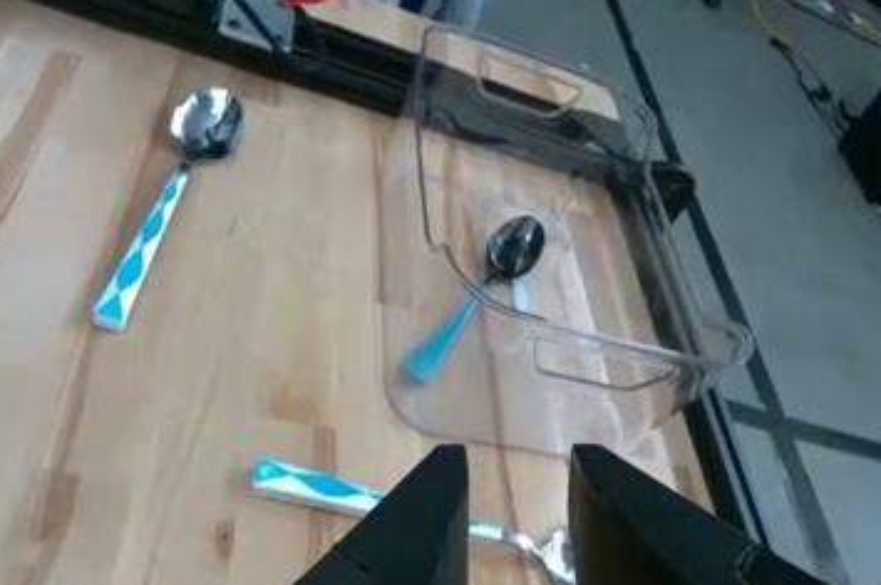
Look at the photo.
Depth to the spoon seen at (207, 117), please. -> about 0.488 m
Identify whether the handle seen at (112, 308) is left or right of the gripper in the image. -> left
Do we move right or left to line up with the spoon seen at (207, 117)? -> left
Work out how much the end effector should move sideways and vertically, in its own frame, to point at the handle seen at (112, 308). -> left by 0.177 m; down by 0.062 m
